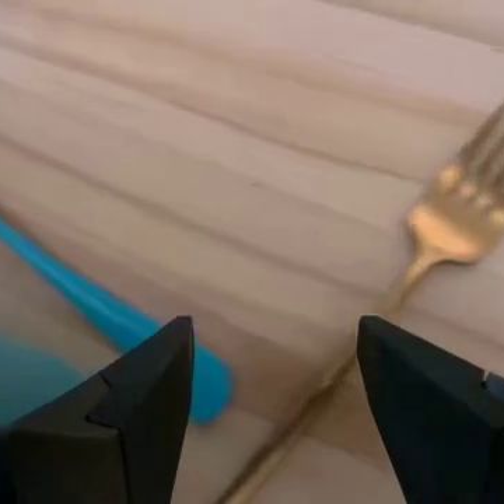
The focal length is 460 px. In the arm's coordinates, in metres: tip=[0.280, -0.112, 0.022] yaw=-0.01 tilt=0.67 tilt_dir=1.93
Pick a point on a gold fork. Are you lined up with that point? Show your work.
Gold fork: at (483, 196)
Spot straight below the gripper: (304, 341)
Gap right in the image ≈ 0.057 m
Gap up in the image ≈ 0.042 m
Image right, in the arm's axes = (cos(yaw), sin(yaw)) = (cos(-0.01), sin(-0.01)) = (1.000, -0.010)
Image up, in the arm's axes = (-sin(yaw), cos(yaw)) = (0.010, 1.000)
Move = gap right · image right + gap up · image up = 0.057 · (1.000, -0.010) + 0.042 · (0.010, 1.000) = (0.057, 0.041) m
Target = tip + move = (0.280, -0.112) + (0.057, 0.041) = (0.337, -0.071) m
Distance to move = √(0.057² + 0.041²) = 0.070 m
Lined up (within 0.02 m)? 0.070 ≥ 0.02, so no
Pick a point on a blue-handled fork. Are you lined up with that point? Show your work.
Blue-handled fork: at (107, 311)
Spot straight below the gripper: (304, 341)
Gap right in the image ≈ -0.066 m
Gap up in the image ≈ 0.011 m
Image right, in the arm's axes = (cos(yaw), sin(yaw)) = (cos(-0.01), sin(-0.01)) = (1.000, -0.010)
Image up, in the arm's axes = (-sin(yaw), cos(yaw)) = (0.010, 1.000)
Move = gap right · image right + gap up · image up = -0.066 · (1.000, -0.010) + 0.011 · (0.010, 1.000) = (-0.066, 0.012) m
Target = tip + move = (0.280, -0.112) + (-0.066, 0.012) = (0.214, -0.100) m
Distance to move = √((-0.066)² + 0.012²) = 0.067 m
Lined up (within 0.02 m)? 0.067 ≥ 0.02, so no
